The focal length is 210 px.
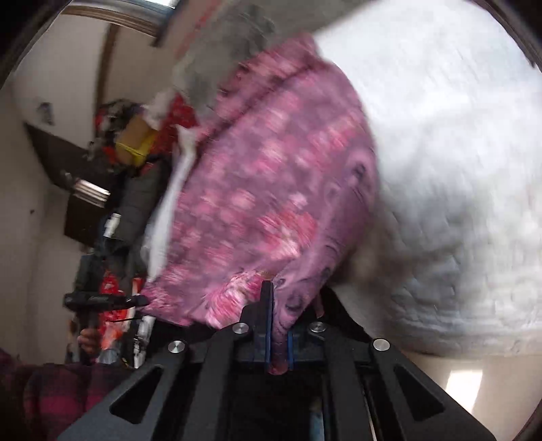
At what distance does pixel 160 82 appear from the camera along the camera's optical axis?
808 mm

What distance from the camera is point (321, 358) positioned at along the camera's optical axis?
0.061 m

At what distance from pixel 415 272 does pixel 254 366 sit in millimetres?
104

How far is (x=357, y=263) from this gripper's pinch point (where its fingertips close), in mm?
59

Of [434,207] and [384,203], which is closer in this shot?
[434,207]

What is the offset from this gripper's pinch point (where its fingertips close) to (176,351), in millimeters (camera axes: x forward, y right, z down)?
(-72, -34, 5)

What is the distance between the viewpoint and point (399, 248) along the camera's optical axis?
0.358 feet

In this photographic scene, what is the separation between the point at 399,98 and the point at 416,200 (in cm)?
9.6

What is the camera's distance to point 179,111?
763mm

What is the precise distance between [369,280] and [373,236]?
0.102 feet

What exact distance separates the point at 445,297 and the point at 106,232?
1.191 meters

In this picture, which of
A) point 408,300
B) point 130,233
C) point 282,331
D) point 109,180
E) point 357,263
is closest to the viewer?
point 282,331

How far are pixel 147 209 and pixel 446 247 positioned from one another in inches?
36.66

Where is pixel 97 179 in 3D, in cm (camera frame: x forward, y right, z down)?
(94.0, -110.6, -32.2)

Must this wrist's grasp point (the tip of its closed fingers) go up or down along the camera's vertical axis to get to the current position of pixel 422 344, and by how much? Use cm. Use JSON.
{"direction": "down", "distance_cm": 4.3}

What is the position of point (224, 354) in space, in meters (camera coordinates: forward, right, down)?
(0.060, -0.016, 0.041)

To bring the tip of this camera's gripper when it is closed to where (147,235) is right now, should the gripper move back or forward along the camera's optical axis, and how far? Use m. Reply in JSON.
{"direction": "forward", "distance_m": 0.605}

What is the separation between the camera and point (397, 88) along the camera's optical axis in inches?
4.90

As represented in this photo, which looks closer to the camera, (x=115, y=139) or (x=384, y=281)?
(x=384, y=281)

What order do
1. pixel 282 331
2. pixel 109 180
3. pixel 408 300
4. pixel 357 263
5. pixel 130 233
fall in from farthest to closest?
pixel 109 180, pixel 130 233, pixel 357 263, pixel 408 300, pixel 282 331

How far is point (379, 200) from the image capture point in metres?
0.119

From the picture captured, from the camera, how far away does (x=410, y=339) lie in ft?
0.366

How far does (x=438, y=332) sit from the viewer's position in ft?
0.302

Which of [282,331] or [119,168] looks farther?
[119,168]

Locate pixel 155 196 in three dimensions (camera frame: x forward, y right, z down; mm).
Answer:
(794, -509, -151)

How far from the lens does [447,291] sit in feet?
0.287

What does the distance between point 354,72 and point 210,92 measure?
484mm
